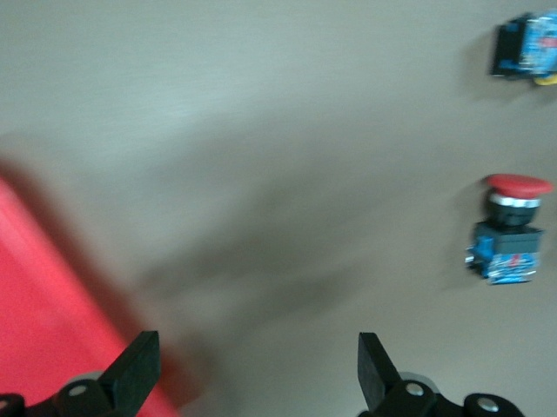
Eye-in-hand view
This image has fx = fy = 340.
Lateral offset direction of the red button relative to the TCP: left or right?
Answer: right
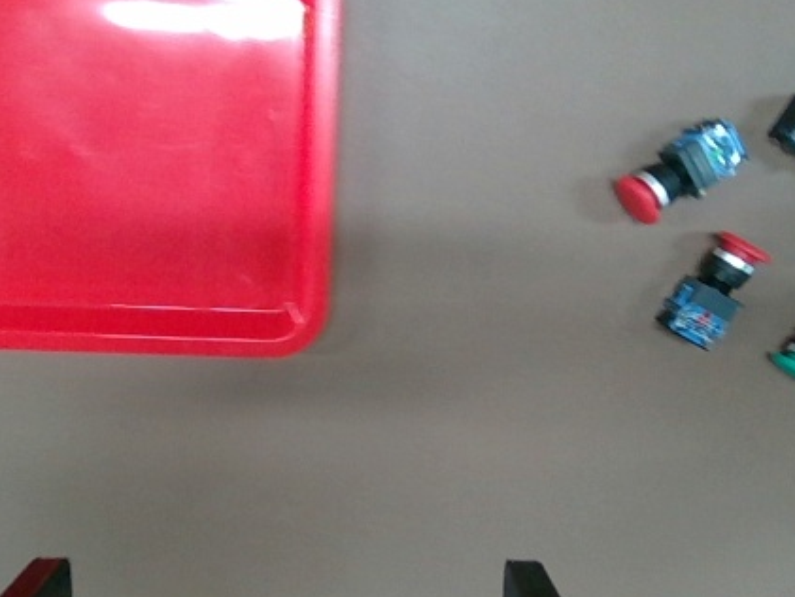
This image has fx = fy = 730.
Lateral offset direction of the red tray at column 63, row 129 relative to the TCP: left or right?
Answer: left
